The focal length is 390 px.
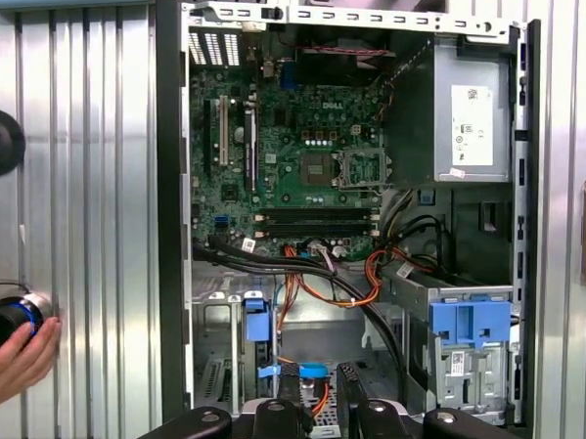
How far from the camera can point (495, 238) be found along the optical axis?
429 millimetres

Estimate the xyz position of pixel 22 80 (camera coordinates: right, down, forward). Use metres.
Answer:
(-0.340, -0.174, 0.487)

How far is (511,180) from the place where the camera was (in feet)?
1.252

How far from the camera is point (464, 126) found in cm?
37.9

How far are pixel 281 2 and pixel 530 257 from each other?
1.412 ft

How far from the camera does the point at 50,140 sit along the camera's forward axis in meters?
0.490

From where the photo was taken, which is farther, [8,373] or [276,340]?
[8,373]

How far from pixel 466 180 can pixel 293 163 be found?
0.213 metres

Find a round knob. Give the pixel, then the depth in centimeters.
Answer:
(8,321), 44.9 centimeters

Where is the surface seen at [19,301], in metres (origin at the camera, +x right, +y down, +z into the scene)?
(-0.335, 0.100, 0.469)

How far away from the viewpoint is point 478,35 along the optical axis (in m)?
0.366

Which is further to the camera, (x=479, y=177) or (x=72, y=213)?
(x=72, y=213)

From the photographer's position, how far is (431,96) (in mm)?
381

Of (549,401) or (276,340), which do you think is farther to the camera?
(549,401)

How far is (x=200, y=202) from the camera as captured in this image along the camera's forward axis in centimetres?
49.2

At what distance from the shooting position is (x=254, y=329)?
0.361 metres

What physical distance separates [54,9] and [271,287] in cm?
44.3

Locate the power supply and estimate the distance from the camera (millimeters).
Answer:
(468, 124), 380 millimeters

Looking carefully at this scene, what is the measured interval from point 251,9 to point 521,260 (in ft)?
1.148
